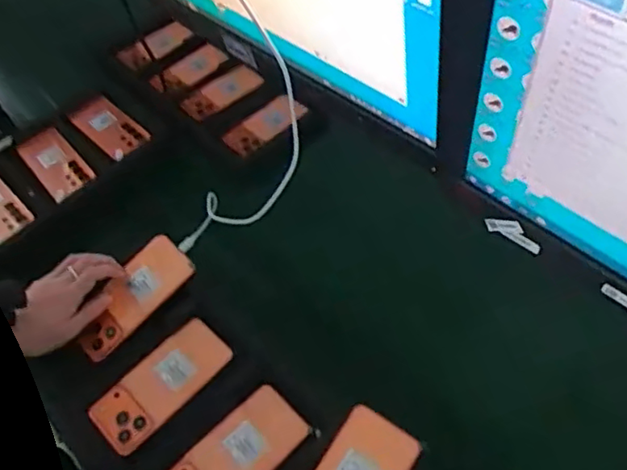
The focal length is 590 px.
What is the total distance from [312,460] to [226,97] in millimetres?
735

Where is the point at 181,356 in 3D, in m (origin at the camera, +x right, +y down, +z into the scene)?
(-0.153, 0.141, 0.675)

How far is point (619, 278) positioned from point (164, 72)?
3.268ft

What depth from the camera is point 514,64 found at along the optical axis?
30.9 centimetres

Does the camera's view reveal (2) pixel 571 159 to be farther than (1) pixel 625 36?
Yes

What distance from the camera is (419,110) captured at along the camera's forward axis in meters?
0.417

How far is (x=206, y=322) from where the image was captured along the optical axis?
27.35 inches

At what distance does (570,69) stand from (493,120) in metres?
0.067

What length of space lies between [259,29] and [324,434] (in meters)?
0.403

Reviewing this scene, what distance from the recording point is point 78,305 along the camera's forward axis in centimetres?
66.9

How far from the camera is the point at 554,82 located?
29.8cm

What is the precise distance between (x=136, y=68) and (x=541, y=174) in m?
1.016

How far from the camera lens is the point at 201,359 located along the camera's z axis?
2.206ft

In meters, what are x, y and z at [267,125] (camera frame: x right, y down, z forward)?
(-0.081, -0.193, 1.035)

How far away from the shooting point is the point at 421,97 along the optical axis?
0.407m

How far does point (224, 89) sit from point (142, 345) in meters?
0.603

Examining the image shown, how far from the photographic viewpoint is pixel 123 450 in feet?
2.023

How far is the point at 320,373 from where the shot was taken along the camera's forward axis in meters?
0.660

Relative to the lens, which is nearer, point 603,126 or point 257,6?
point 603,126

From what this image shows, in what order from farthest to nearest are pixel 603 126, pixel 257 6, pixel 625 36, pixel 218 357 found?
pixel 218 357 > pixel 257 6 > pixel 603 126 > pixel 625 36

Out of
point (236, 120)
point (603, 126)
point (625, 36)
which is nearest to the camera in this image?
point (625, 36)

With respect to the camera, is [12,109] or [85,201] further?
[12,109]

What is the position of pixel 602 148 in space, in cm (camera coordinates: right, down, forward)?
(14.8, -4.4, 30.6)
